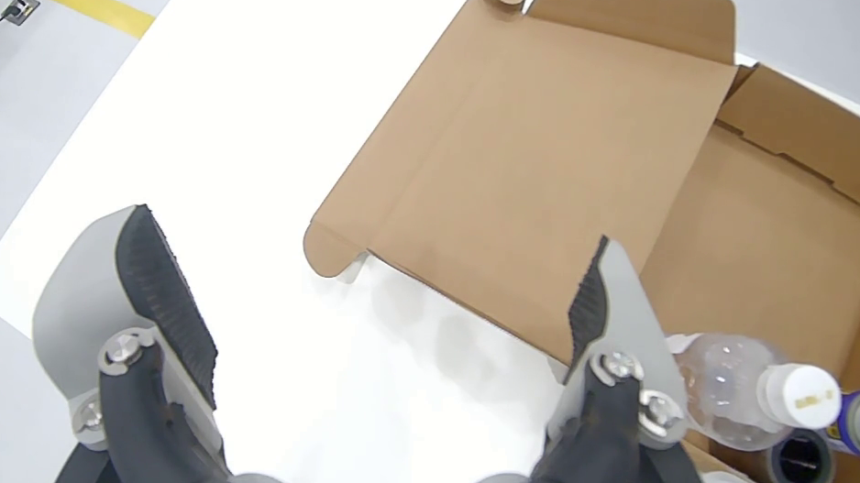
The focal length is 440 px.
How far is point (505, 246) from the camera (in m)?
0.373
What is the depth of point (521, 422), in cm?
37.3
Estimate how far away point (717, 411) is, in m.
0.238
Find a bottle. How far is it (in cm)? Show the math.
Pixel: (748, 397)
Edges: (753, 338), (753, 451)
Size in the image = 451 − 338 = 113 px
Physical size ≈ 6.3 cm
Distance = focal length × physical size / size in the image = 440 × 6.3 / 113 = 24.5 cm
